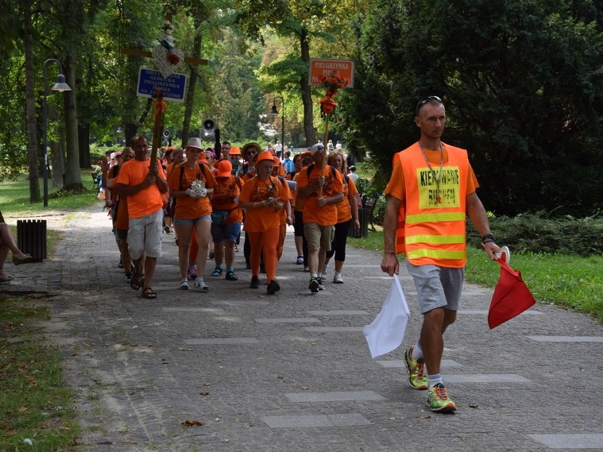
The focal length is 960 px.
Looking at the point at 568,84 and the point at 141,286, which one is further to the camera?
the point at 568,84

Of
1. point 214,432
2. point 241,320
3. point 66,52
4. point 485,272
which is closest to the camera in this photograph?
point 214,432

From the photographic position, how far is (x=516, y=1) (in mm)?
22777

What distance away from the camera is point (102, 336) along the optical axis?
8.62 metres

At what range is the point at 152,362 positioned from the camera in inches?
295

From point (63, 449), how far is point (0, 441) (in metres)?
0.41

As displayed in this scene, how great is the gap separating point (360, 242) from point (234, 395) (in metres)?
13.2

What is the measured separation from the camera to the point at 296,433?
5563mm

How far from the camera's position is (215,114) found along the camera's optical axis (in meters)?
74.8

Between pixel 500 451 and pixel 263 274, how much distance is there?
28.9ft

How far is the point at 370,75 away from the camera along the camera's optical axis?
25444 millimetres

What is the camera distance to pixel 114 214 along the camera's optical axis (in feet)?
44.1

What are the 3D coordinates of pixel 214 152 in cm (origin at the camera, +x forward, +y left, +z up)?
(1933, 176, 147)

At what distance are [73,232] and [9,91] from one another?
17811 mm

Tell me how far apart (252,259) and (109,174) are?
2.67 meters

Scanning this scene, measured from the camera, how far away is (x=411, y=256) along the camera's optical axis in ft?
20.7

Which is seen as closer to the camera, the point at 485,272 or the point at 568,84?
the point at 485,272

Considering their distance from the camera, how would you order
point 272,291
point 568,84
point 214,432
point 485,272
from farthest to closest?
point 568,84
point 485,272
point 272,291
point 214,432

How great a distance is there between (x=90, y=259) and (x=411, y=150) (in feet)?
32.4

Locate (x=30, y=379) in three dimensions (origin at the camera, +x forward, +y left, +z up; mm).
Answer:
(6776, 1921, -1087)

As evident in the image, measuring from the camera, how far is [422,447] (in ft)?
17.4

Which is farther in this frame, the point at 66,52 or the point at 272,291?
the point at 66,52

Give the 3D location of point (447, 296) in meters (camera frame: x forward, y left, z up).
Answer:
(6.40, -0.97, -0.47)
